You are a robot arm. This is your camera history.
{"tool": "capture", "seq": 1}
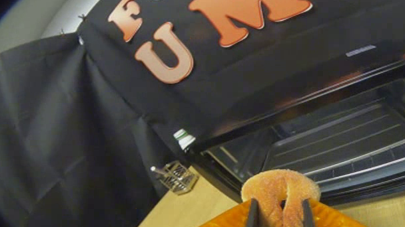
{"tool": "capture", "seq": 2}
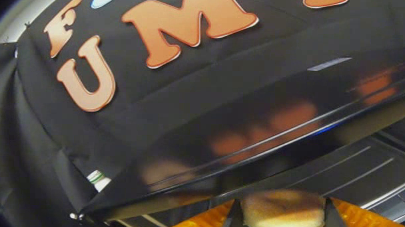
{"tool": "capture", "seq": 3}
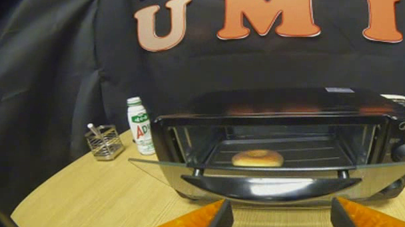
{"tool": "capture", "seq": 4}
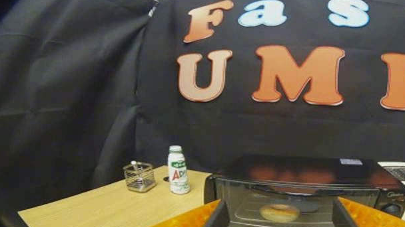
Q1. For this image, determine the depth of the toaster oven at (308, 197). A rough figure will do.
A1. 29 centimeters

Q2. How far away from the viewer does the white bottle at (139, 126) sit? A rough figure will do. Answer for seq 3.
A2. 60 centimeters

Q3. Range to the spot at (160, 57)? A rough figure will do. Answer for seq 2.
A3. 60 centimeters

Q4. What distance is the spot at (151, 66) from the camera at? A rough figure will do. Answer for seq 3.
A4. 93 centimeters

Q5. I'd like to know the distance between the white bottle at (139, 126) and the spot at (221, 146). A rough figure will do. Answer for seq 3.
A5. 27 centimeters

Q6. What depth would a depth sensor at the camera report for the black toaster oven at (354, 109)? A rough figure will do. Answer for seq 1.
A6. 34 centimeters

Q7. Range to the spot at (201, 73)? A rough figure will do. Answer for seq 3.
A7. 86 centimeters

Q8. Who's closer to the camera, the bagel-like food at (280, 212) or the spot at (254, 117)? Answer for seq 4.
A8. The bagel-like food at (280, 212)

